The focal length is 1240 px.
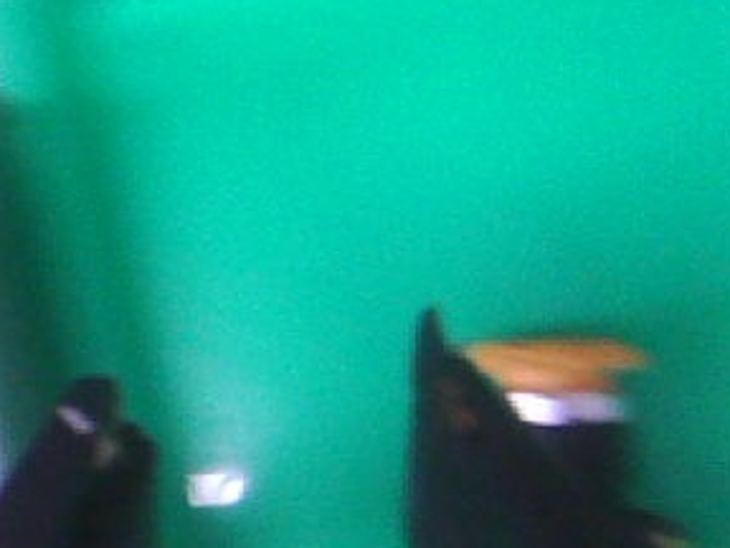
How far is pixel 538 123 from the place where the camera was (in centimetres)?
31.1

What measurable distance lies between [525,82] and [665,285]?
0.059 meters

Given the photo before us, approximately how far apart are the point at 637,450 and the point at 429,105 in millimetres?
94

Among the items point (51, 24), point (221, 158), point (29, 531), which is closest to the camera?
point (29, 531)

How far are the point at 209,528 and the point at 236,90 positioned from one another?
0.104 metres

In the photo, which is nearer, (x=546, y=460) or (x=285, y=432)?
(x=546, y=460)

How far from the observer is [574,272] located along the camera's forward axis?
1.009 feet

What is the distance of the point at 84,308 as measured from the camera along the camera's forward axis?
277 millimetres

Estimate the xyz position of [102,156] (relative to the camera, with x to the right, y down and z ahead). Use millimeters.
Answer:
(-63, -28, 294)

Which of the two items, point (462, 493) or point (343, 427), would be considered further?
point (343, 427)

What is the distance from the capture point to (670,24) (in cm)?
31.5

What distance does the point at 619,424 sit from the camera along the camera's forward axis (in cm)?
29.9

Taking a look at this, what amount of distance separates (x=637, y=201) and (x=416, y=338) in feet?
0.207

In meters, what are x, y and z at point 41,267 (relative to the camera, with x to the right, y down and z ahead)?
(-0.069, -0.001, 0.262)

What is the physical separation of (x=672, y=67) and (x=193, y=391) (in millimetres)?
142

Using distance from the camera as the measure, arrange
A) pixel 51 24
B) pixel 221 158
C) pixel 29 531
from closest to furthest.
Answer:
pixel 29 531 < pixel 51 24 < pixel 221 158

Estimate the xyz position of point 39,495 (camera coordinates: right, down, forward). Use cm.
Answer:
(-2.3, 1.5, 8.9)

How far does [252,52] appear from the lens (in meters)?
0.308

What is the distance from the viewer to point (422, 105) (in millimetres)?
310

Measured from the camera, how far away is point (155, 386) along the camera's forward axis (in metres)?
0.293

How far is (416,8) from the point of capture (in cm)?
31.1

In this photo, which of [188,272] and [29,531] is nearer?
[29,531]

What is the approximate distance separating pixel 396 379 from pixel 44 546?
222mm
